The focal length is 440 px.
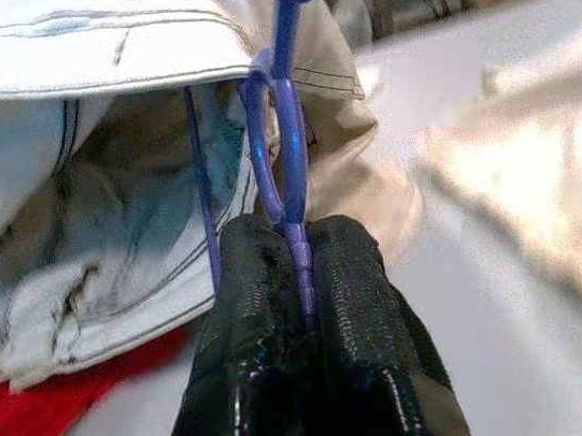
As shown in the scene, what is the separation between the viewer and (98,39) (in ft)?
0.50

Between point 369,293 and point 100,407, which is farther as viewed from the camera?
point 100,407

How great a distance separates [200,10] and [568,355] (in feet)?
0.64

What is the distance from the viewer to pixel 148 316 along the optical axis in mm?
241

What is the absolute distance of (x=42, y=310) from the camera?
0.827ft

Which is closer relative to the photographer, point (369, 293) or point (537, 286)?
point (369, 293)

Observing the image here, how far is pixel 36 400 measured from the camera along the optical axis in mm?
234

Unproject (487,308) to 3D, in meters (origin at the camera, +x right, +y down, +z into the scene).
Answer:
(0.092, 0.042, 0.209)

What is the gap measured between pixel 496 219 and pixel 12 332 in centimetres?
28.7

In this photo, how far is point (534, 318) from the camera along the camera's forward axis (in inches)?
7.66

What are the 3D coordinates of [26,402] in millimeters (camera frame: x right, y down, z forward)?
(-145, 101, 234)

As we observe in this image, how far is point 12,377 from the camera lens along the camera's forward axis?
9.55 inches

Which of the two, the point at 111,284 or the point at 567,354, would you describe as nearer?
the point at 567,354

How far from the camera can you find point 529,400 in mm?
172

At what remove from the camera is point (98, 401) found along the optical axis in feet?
0.73

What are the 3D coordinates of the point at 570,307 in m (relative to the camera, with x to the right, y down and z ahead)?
(0.119, 0.038, 0.191)

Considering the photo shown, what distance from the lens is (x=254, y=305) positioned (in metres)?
0.06

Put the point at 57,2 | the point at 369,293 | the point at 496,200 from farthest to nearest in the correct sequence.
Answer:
the point at 496,200 → the point at 57,2 → the point at 369,293

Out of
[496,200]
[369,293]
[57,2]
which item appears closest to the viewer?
[369,293]

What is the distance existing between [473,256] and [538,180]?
57 mm

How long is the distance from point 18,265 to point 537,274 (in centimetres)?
29.0

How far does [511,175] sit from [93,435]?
0.26 metres

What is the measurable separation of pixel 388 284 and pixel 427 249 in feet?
0.63
